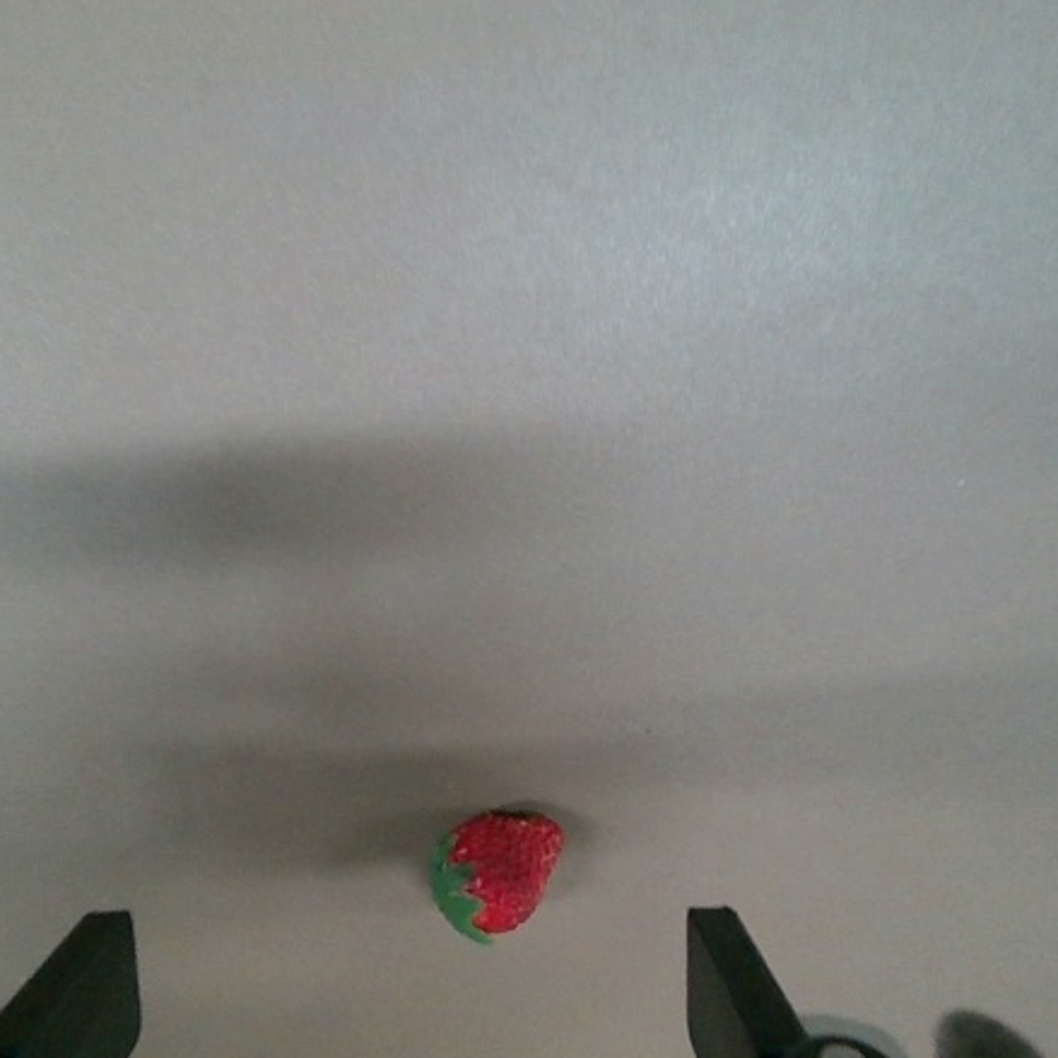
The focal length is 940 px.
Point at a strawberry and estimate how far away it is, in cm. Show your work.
Position in the image: (497, 861)
Edges: (463, 931), (517, 810)
Span in pixels = sqrt((517 - 463)^2 + (931 - 810)^2) = 133 px
Actual span ≈ 3.4 cm
Distance = focal length * actual span / span in pixels = 940 * 3.4 / 133 = 24.0 cm
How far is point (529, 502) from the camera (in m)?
0.237
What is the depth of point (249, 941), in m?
0.266
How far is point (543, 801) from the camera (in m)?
0.254
